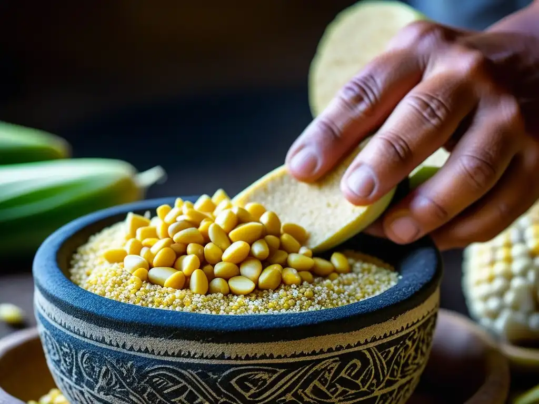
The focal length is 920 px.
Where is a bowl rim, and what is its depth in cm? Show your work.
Pixel: (210, 321)
Edge pixels: (36, 276), (423, 299)
Apparent span = √((423 - 36)² + (299 - 276)²) = 388 px
Physical span ≈ 17.0 cm
Depth = focal length × physical span / apparent span = 920 × 17.0 / 388 = 40.3 cm
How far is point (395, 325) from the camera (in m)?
0.408
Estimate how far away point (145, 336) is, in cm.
38.6
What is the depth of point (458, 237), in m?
0.524
